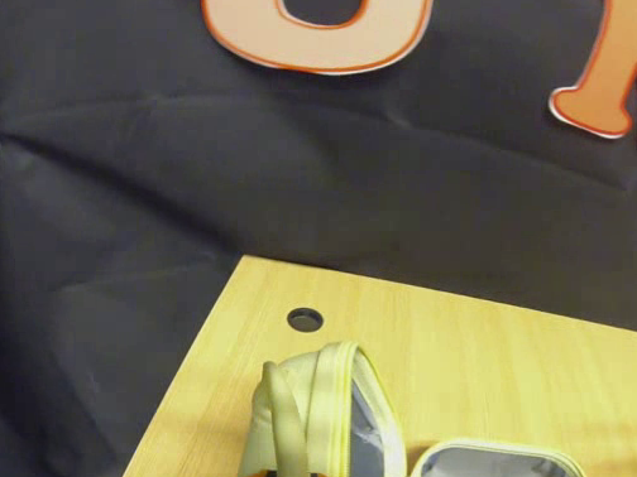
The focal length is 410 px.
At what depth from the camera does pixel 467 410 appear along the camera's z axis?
494 millimetres

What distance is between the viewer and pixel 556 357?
608 millimetres

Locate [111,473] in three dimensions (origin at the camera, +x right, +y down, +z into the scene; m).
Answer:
(-0.589, 0.730, 0.844)

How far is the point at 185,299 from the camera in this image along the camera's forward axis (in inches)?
29.32

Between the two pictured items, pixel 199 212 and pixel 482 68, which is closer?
pixel 482 68

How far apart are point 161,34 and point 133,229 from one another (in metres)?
0.38

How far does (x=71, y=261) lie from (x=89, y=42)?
0.43 m

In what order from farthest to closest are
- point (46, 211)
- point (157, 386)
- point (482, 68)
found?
point (157, 386) > point (46, 211) > point (482, 68)

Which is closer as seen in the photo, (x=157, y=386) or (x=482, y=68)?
(x=482, y=68)

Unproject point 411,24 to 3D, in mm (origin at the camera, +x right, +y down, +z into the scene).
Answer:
(109, -290, 405)

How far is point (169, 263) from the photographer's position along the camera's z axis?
2.333ft

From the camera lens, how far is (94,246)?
639 millimetres

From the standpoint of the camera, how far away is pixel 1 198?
51.8 centimetres

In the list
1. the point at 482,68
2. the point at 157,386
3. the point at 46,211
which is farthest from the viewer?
the point at 157,386

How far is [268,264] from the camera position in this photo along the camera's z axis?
2.468ft

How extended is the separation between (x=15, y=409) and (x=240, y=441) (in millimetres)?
571

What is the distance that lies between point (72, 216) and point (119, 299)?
0.21 metres

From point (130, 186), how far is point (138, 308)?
277mm

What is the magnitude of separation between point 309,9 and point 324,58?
0.251 feet

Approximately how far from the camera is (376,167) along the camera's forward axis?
564 mm

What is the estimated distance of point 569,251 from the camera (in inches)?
23.00

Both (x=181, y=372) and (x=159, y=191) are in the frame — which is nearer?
(x=181, y=372)

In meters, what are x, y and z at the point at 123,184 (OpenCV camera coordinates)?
(-0.315, -0.112, 0.607)
